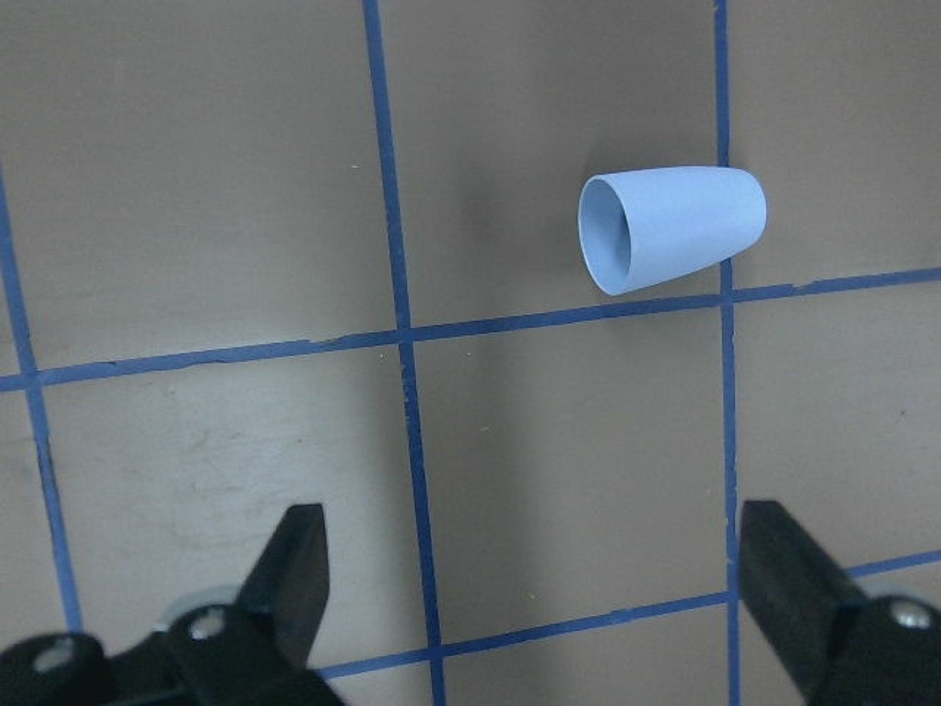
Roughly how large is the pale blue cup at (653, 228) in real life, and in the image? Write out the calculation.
Actual size ~ 12.1 cm
Endpoints: (579, 239), (764, 212)
Size in the image = sqrt((764 - 579)**2 + (239 - 212)**2) = 187 px
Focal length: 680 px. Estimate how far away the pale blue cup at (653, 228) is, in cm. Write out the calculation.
Depth = focal length * actual size / size in the image = 680 * 12.1 / 187 = 44.0 cm
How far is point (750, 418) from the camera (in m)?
0.547
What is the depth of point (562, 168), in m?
0.486
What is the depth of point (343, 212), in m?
0.442
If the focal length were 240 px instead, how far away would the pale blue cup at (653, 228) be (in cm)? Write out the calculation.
Depth = focal length * actual size / size in the image = 240 * 12.1 / 187 = 15.5 cm
